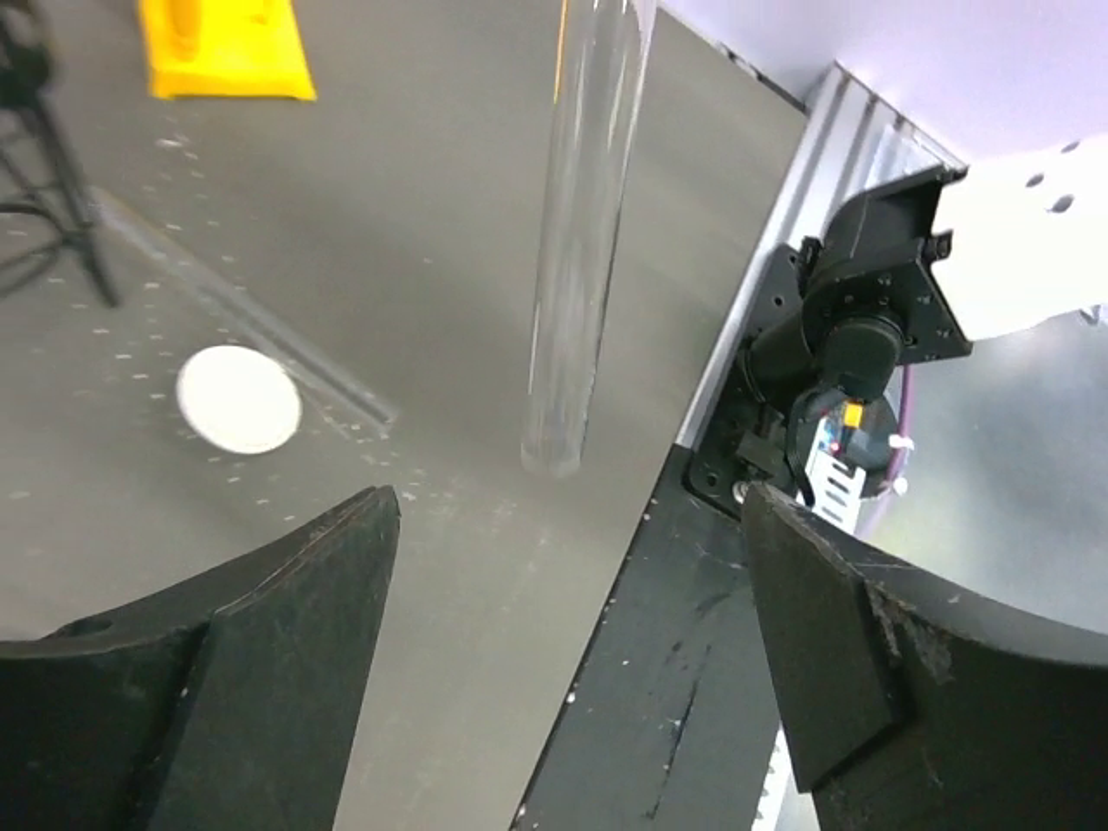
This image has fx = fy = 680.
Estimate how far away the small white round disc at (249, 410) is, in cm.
28.9
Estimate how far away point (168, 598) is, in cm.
8.6
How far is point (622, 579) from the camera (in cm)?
35.8
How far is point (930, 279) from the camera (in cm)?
28.6
